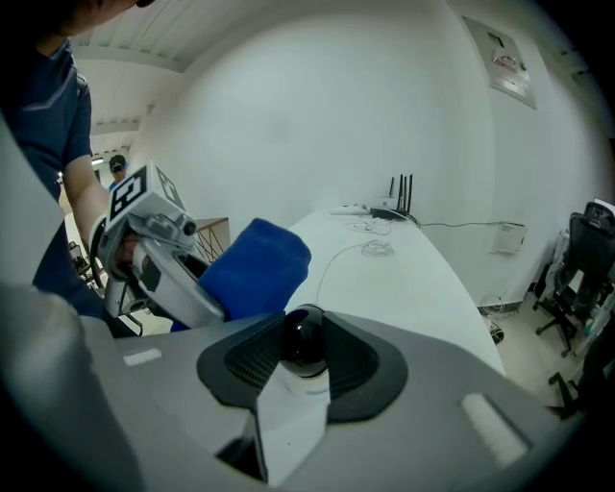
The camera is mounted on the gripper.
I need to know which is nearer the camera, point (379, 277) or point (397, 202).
point (379, 277)

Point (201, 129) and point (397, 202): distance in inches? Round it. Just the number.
72

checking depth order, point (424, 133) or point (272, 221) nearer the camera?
point (424, 133)

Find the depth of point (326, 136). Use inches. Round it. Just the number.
32

